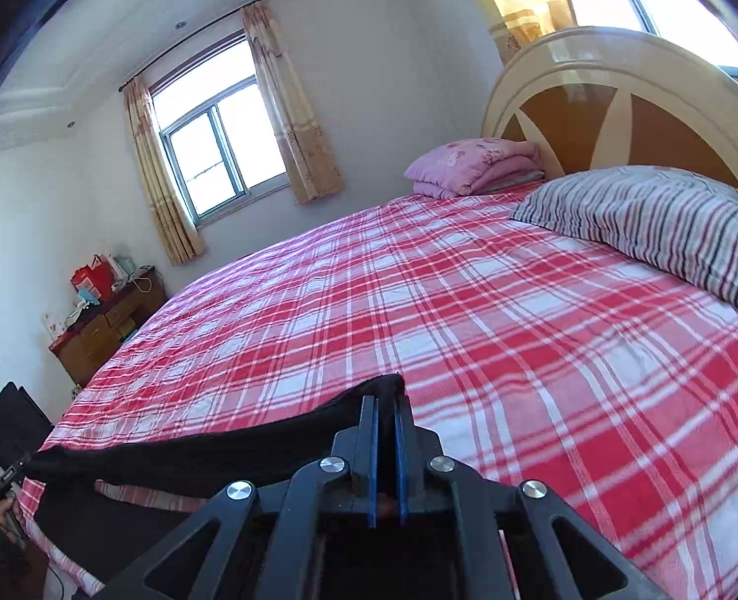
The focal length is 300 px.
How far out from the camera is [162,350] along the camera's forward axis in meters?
0.709

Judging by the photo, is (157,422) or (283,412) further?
(157,422)

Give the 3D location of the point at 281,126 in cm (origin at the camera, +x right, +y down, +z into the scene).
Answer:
(-64.7, -128.8, 189.7)

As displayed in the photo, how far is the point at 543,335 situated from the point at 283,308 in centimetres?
51.0

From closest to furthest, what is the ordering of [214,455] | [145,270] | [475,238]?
[214,455] < [475,238] < [145,270]

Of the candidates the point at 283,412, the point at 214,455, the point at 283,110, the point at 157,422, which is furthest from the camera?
the point at 283,110

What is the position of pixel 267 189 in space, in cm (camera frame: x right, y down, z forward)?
(-82.4, -90.8, 224.5)

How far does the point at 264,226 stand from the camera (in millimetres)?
2329

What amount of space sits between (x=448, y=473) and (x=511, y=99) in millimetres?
1415

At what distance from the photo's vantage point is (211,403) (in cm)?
39.6

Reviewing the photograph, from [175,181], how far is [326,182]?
1.368 meters

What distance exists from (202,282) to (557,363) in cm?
157.6

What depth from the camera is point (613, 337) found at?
0.203 m

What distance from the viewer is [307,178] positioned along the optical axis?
2052mm

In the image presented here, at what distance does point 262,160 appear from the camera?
2.184 m

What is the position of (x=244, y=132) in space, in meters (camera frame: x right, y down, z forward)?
(-1.034, -1.406, 2.074)

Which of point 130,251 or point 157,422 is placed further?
point 130,251

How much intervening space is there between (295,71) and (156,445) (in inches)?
97.30

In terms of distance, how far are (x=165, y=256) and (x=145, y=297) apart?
17.25 inches

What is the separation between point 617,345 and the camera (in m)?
0.193

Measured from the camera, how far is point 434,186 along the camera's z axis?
45.70 inches

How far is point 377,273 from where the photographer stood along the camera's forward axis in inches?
24.47

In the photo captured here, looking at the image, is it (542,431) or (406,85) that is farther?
(406,85)
